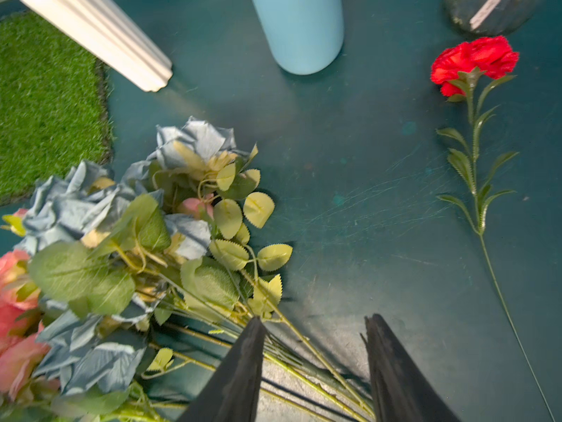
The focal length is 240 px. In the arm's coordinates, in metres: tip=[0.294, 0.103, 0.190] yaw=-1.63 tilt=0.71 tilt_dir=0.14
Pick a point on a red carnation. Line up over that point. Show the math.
Red carnation: pixel (475, 60)
Spot straight below the gripper: (338, 285)
Error right in the image ≈ 0.145 m
Error up in the image ≈ 0.209 m
Image right, in the arm's axes = (cos(yaw), sin(yaw)) = (cos(-1.63), sin(-1.63)) = (-0.059, -0.998)
Image up, in the arm's axes = (-sin(yaw), cos(yaw)) = (0.998, -0.059)
Move = error right × image right + error up × image up = 0.145 × (-0.059, -0.998) + 0.209 × (0.998, -0.059) = (0.200, -0.157) m
Target = tip + move = (0.294, 0.103) + (0.200, -0.157) = (0.494, -0.054) m
Distance to move = √(0.200² + (-0.157)²) = 0.254 m
Lined up already (within 0.02 m)? 0.254 ≥ 0.02, so no
